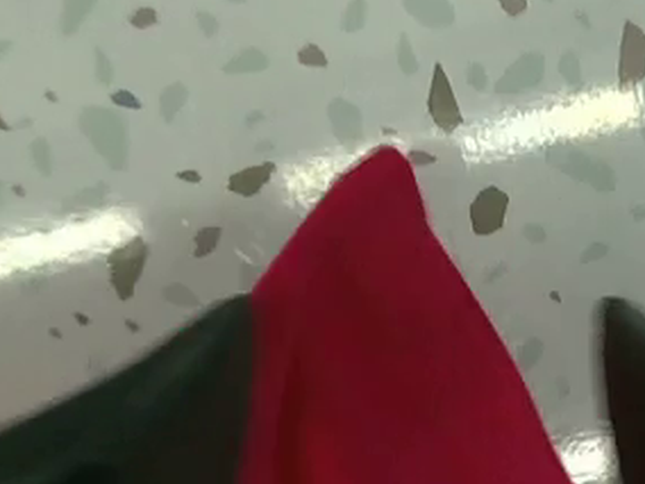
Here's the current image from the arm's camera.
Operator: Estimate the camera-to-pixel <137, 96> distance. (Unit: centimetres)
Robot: 35.1 cm
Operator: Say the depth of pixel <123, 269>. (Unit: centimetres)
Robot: 35.6 cm
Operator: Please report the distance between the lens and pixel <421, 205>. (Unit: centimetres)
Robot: 34.2 cm
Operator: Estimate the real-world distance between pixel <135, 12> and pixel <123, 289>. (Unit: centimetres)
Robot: 10.6 cm
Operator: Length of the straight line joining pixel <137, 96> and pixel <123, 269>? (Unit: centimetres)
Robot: 6.6 cm
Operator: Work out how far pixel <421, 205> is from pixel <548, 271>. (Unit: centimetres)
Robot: 5.5 cm
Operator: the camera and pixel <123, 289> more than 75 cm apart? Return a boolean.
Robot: False
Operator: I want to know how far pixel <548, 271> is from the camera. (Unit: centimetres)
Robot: 33.9 cm
